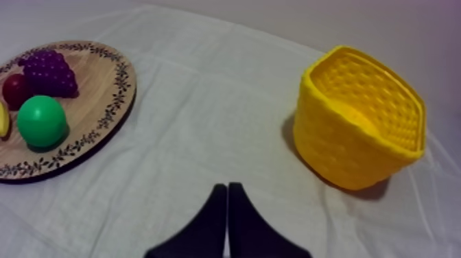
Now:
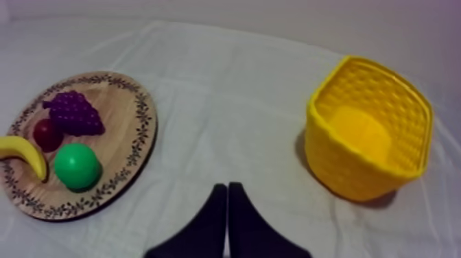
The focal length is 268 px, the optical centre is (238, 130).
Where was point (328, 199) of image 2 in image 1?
[317, 185]
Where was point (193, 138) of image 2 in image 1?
[172, 110]
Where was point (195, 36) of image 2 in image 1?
[184, 22]
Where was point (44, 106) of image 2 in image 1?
[19, 64]
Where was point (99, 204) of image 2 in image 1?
[59, 166]
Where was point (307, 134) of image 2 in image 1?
[298, 111]
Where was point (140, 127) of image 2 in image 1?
[117, 93]
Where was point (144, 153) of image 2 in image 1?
[118, 117]
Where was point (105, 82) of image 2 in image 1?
[87, 50]
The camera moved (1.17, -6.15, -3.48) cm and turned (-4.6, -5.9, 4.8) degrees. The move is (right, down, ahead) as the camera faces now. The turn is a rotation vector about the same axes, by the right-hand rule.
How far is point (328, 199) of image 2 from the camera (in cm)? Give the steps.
Match in image 1: (317, 185)
Lens distortion: too large to triangulate
Depth ≈ 34.8 cm
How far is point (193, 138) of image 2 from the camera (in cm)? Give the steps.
Match in image 1: (172, 110)
Lens distortion: small
With the camera's turn undone = (172, 110) rotated by (4.6, 5.9, -4.8) degrees = (198, 93)
Parallax in y = 93 − 138 = -45 px
Pixels from centre = 93 − 130 = -37 px
Depth = (focal length × move down − pixels from centre × move ahead) / parallax = (268 × (-6.15) − (-37) × (-3.48)) / (-45) = (-1648.2 − 128.76) / (-45) = -1776.96 / (-45) = 39.5 cm
